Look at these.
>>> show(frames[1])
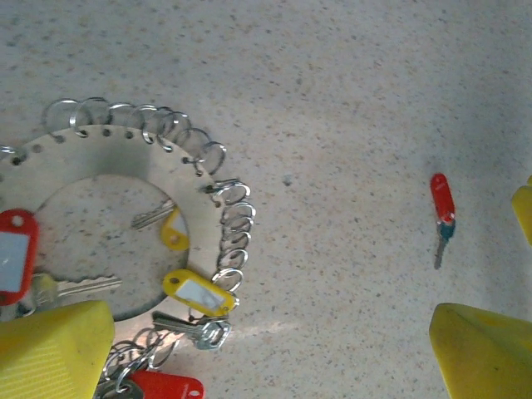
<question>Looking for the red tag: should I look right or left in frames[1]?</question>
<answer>left</answer>
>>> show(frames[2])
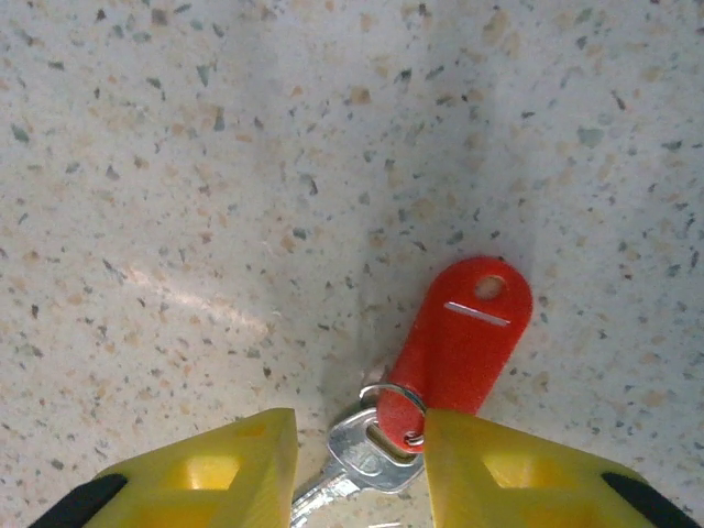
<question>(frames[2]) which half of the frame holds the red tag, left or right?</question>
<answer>right</answer>
